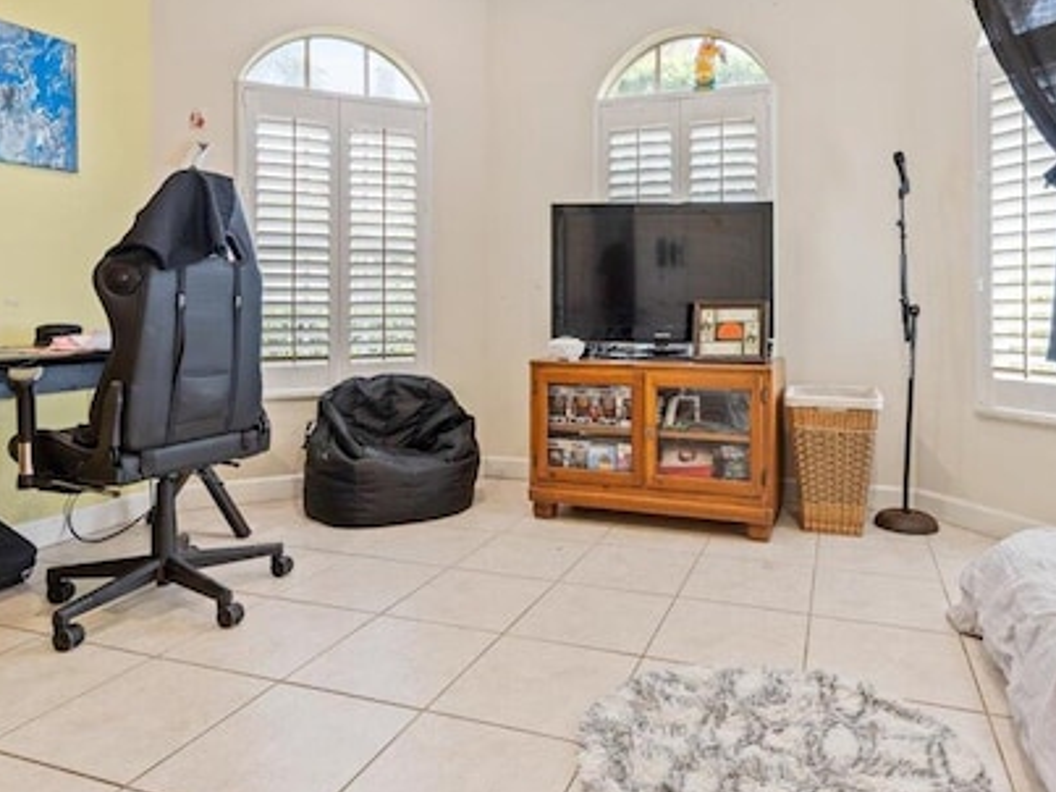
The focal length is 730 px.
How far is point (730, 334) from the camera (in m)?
3.271
